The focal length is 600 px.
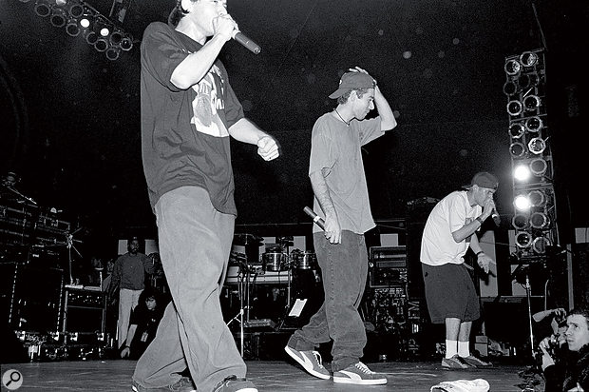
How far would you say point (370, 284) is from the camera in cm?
1013

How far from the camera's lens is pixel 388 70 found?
961cm

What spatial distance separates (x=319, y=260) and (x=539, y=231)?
5097 millimetres

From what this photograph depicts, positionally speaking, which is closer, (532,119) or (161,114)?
(161,114)

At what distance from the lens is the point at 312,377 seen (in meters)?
3.79

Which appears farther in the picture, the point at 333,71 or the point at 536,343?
the point at 333,71

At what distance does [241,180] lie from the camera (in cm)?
1233

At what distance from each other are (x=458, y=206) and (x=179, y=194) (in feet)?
11.2

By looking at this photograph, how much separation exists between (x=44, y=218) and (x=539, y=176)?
744 cm

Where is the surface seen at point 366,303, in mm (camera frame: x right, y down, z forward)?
(1029, 1547, 8555)

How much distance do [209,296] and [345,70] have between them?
8085 mm

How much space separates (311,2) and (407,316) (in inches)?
193

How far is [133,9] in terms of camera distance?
820 cm

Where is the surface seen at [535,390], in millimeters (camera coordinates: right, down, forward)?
(1231, 993, 3047)

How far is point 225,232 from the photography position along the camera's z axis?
2232mm

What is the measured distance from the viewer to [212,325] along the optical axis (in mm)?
1995

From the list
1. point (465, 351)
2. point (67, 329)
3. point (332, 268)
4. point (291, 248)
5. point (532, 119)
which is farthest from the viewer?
point (291, 248)

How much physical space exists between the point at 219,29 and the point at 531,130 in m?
6.66

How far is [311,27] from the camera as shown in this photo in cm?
869

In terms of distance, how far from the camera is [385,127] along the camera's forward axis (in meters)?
3.96

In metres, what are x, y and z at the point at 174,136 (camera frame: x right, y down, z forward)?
(-0.43, -0.21, 2.15)

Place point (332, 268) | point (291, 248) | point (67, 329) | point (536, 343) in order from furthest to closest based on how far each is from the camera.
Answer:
point (291, 248), point (67, 329), point (536, 343), point (332, 268)

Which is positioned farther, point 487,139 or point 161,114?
point 487,139
